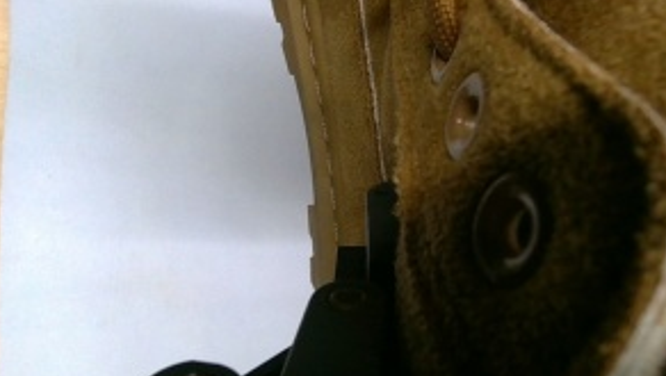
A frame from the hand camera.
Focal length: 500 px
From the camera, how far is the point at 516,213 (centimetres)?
Estimated at 6.2 centimetres.
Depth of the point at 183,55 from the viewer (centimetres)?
I'd estimate 33.0 centimetres.
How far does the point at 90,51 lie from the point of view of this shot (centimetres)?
32.1 centimetres or so.
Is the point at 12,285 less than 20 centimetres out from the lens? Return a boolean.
false
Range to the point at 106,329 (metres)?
Depth: 0.316 metres.
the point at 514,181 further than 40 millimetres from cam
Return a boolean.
true
